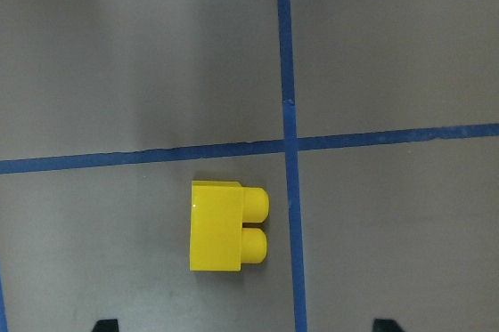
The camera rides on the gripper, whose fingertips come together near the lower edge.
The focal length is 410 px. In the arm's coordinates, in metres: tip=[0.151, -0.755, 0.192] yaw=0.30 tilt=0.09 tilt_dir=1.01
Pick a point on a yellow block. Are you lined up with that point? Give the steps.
Yellow block: pixel (223, 245)
Going straight down, the gripper lands at: (222, 246)
Error right in the picture ≈ 0.000 m
Error up in the picture ≈ 0.001 m
Picture right, in the arm's axes = (cos(yaw), sin(yaw)) = (cos(0.30), sin(0.30)) = (0.955, 0.296)
Picture up, in the arm's axes = (-sin(yaw), cos(yaw)) = (-0.296, 0.955)
Move = error right × picture right + error up × picture up = 0.000 × (0.955, 0.296) + 0.001 × (-0.296, 0.955) = (0.000, 0.001) m
New position = tip + move = (0.151, -0.755) + (0.000, 0.001) = (0.151, -0.754) m
Length of the move = √(0.000² + 0.001²) = 0.001 m
Lined up (within 0.02 m)? 0.001 < 0.02, so yes
